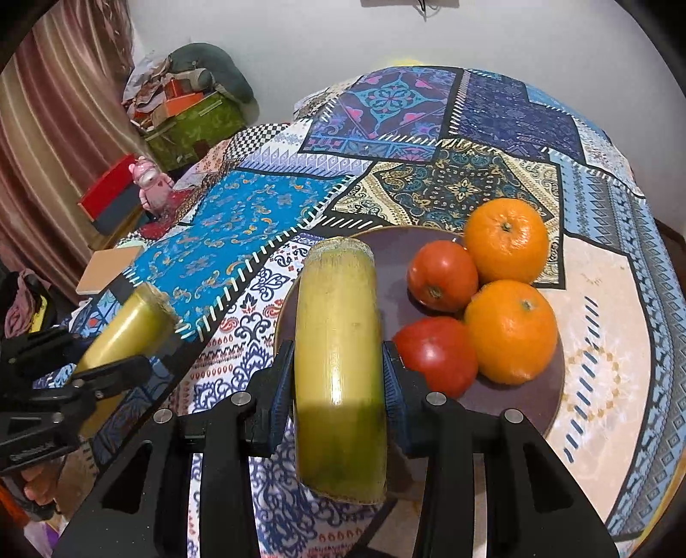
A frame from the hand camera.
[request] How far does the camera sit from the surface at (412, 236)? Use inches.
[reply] 8.0 in.
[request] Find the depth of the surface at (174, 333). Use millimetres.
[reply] 195 mm.
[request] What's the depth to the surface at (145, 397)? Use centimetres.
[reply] 15.7 cm.
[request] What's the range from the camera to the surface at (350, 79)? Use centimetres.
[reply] 45.3 cm.
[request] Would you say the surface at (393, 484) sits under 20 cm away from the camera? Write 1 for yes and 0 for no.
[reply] 1
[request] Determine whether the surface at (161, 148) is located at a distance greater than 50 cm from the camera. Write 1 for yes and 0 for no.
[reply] 1
